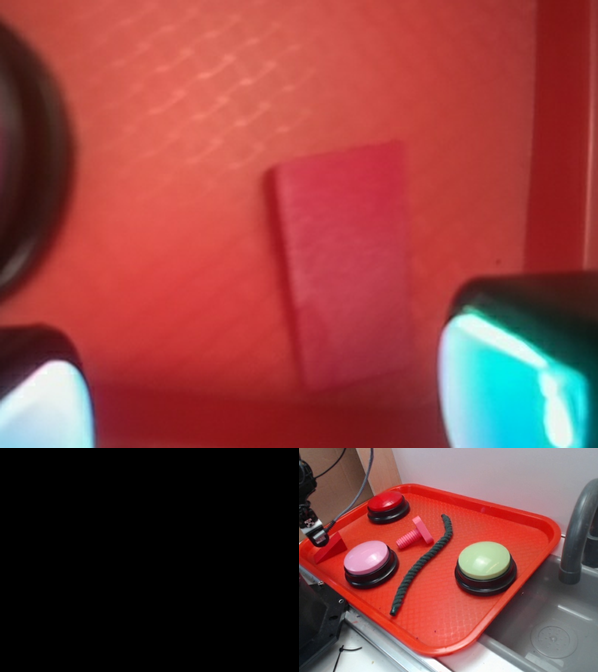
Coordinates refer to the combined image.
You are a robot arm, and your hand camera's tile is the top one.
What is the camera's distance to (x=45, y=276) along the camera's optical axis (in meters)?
0.123

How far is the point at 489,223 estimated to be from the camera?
14.6cm

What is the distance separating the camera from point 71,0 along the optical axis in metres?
0.123

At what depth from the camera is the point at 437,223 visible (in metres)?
0.143

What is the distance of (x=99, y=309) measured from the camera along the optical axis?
0.414 ft

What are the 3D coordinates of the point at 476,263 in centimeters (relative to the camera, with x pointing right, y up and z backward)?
(5.1, -1.1, -14.4)

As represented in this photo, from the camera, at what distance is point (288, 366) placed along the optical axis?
0.135 m

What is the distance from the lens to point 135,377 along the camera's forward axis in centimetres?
12.8

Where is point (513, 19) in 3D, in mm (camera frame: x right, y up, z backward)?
(67, 63, -147)

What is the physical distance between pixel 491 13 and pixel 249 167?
0.089 meters

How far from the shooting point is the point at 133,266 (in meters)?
0.128
